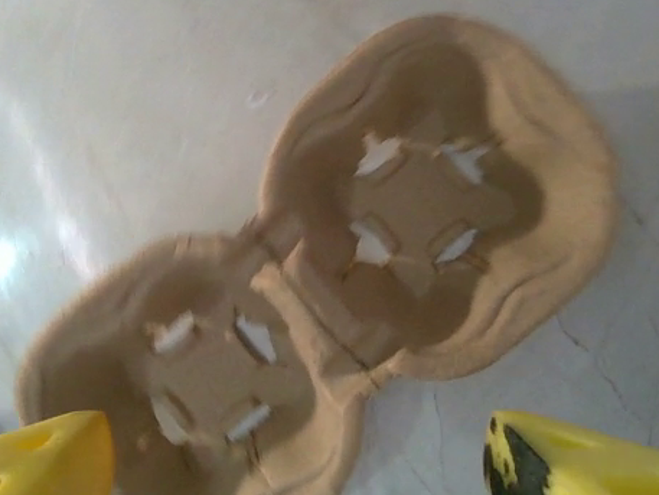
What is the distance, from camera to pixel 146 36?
0.223 metres

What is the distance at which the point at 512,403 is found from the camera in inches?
9.20

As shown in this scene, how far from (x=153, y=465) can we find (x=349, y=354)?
3.56 inches

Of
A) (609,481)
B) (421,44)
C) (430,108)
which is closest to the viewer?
(609,481)

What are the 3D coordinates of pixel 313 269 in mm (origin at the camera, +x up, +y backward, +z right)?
(-7, -187, -5)

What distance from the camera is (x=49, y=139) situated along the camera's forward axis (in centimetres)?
22.3

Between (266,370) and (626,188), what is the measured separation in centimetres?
16.1

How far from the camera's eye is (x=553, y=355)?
0.766 ft

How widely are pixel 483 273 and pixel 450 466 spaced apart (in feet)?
0.278

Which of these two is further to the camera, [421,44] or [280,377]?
[280,377]

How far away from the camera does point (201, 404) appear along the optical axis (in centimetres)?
22.7

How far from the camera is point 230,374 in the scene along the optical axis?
0.226 meters

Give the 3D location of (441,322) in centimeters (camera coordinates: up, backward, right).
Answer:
(-2.6, -20.5, 3.9)

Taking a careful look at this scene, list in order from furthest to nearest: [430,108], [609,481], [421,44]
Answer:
[430,108] > [421,44] > [609,481]

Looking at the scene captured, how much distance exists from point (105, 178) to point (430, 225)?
0.132 meters

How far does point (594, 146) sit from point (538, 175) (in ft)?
0.073

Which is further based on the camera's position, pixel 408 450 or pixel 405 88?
pixel 408 450

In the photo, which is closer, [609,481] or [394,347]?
[609,481]

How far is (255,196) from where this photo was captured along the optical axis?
227 millimetres

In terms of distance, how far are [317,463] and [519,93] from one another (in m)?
0.139

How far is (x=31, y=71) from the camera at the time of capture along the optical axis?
222 millimetres

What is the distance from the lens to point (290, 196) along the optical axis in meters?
0.191

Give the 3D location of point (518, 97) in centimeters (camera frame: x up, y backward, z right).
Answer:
(4.9, -18.7, 6.1)
